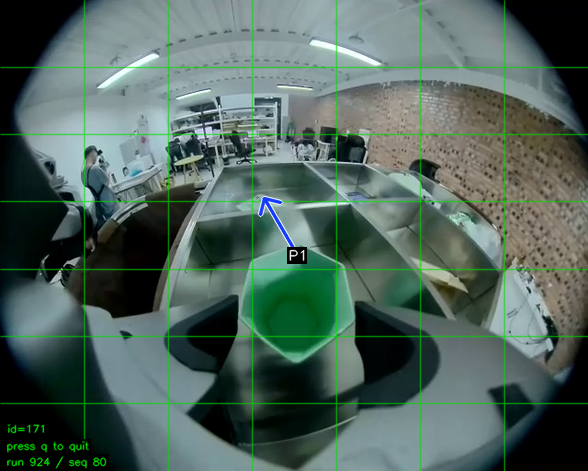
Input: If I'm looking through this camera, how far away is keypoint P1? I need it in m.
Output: 0.295
